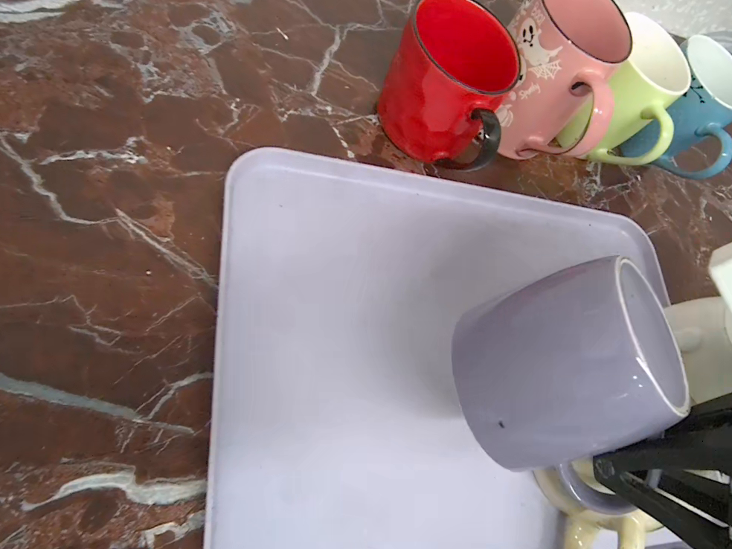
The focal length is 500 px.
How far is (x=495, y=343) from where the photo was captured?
0.23m

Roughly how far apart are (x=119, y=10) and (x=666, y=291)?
0.50 metres

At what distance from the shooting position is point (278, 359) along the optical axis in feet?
1.01

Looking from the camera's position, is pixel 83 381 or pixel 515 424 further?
pixel 83 381

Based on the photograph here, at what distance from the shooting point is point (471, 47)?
0.39m

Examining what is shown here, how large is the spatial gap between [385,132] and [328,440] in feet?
0.76

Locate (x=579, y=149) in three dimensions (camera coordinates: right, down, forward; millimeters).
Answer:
(161, -87, 366)

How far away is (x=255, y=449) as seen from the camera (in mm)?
284

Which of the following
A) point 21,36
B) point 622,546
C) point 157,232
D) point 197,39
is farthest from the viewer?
point 197,39

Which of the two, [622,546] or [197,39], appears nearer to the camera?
[622,546]

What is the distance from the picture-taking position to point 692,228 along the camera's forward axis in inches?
19.97

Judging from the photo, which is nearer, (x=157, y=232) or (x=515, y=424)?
(x=515, y=424)

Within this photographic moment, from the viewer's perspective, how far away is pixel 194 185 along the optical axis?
34.2 centimetres

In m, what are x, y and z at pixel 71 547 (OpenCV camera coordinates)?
(-0.138, 0.121, 0.245)

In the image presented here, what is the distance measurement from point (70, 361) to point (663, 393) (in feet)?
0.95

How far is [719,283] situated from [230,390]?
247 millimetres

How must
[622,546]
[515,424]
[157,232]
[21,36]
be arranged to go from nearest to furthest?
[515,424], [622,546], [157,232], [21,36]

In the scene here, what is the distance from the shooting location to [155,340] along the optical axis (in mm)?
295

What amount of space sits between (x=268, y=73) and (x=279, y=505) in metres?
0.29

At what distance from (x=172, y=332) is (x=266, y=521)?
4.42 inches

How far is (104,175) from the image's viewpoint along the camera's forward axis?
325 mm

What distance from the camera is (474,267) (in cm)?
38.7

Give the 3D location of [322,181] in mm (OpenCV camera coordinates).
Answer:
(-30, -62, 371)
